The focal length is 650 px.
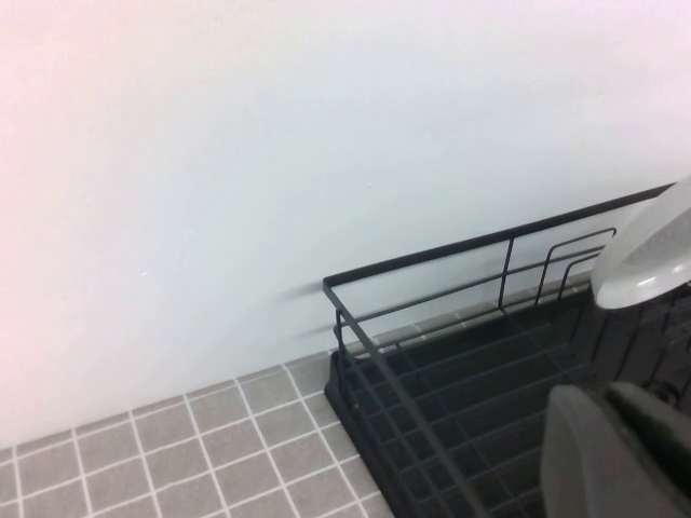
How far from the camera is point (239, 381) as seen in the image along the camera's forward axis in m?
0.636

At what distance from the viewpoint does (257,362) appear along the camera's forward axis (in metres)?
0.635

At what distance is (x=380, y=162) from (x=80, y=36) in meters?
0.246

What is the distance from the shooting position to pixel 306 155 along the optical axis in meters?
0.505

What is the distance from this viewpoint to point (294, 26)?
1.417 ft

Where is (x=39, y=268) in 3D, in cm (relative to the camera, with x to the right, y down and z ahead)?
(-21.8, 0.0, 47.5)

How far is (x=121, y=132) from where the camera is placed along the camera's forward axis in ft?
1.417

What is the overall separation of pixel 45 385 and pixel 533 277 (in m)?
0.509

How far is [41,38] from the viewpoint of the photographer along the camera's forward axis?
37.7 centimetres

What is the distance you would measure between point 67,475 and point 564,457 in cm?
54.6

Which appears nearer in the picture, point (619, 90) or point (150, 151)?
point (150, 151)

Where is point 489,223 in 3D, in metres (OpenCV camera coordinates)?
(0.147, -0.044, 0.645)

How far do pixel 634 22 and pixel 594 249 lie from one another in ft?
0.879

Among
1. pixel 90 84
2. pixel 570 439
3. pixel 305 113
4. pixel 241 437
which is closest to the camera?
pixel 570 439

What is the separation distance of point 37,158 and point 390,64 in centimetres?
25.1

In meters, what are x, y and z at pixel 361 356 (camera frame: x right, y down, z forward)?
(0.020, 0.088, 0.644)

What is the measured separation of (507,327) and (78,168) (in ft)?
1.475

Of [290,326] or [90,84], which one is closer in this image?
[90,84]

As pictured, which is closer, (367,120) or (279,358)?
(367,120)

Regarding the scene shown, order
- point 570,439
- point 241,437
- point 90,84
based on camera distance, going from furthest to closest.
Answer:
1. point 241,437
2. point 90,84
3. point 570,439

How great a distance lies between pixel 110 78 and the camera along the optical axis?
1.334 feet

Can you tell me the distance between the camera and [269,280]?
57.2 cm

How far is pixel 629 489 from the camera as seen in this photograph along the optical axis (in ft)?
0.253
